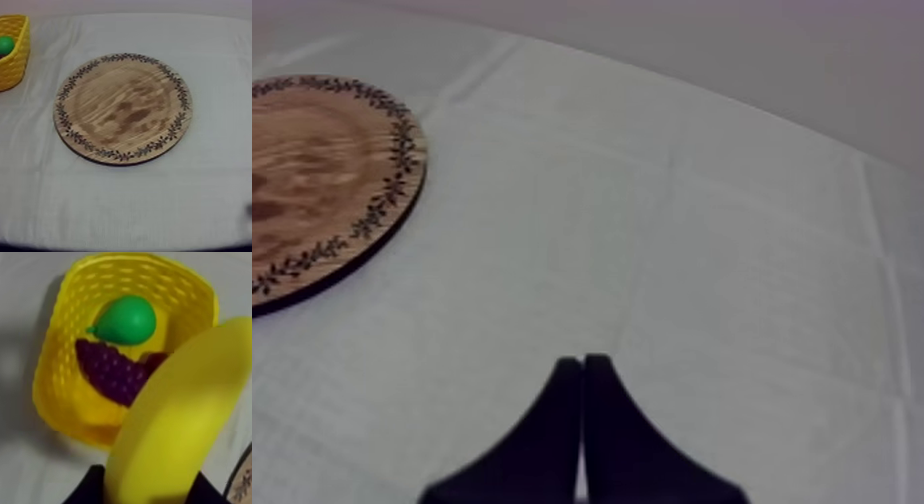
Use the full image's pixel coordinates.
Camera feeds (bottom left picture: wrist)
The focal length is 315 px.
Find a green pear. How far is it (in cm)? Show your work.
Pixel: (126, 319)
Opposite edges: (111, 342), (146, 300)
Size in the image = √((146 - 111)² + (342 - 300)²) = 55 px
Physical size ≈ 7.4 cm
Depth = focal length × physical size / size in the image = 315 × 7.4 / 55 = 42.4 cm
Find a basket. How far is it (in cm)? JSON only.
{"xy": [55, 361], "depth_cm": 37.1}
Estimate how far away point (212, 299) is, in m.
0.37
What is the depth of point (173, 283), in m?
0.41
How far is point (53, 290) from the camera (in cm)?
47.3
